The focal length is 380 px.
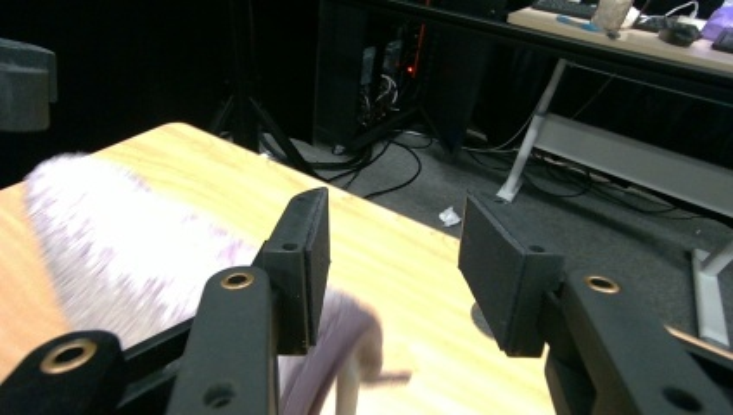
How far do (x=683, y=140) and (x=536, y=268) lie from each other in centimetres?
194.3

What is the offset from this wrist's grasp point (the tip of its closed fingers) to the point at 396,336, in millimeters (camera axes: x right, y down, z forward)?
(19, 108, 220)

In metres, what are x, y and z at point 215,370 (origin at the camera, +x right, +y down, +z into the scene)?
(-0.020, 0.021, 0.049)

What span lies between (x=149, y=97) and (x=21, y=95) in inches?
52.64

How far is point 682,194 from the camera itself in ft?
4.293

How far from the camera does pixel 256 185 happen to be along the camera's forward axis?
49.0cm

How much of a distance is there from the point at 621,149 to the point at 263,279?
1.594 meters

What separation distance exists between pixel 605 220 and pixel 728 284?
1.400 feet

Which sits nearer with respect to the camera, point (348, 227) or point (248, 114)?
point (348, 227)

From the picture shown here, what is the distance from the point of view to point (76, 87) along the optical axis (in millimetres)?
1077

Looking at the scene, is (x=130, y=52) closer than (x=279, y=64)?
Yes

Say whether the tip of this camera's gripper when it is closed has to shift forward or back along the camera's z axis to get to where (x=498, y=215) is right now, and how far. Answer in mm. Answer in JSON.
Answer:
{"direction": "back", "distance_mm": 24}

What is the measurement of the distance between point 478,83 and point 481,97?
531 millimetres

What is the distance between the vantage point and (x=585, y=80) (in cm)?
151.4

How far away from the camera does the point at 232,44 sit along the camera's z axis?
51.83 inches

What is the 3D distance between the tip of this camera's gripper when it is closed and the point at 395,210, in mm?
1368

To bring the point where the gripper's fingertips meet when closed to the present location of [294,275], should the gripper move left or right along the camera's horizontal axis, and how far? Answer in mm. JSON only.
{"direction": "left", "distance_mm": 23}

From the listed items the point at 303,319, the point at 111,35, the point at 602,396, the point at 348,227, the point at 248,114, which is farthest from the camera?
the point at 248,114

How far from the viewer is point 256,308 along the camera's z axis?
0.060 meters

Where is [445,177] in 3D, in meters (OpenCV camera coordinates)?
(0.359, -0.135, 1.706)

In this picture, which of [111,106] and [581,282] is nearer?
[581,282]

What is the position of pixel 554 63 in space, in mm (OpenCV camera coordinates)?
(824, -630, 1635)

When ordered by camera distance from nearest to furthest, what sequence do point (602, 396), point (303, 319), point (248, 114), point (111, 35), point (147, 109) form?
point (602, 396), point (303, 319), point (111, 35), point (147, 109), point (248, 114)

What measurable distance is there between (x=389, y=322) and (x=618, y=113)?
5.613ft

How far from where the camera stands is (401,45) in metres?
1.819

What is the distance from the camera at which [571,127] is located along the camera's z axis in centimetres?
139.3

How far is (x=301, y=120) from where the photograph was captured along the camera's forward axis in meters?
1.697
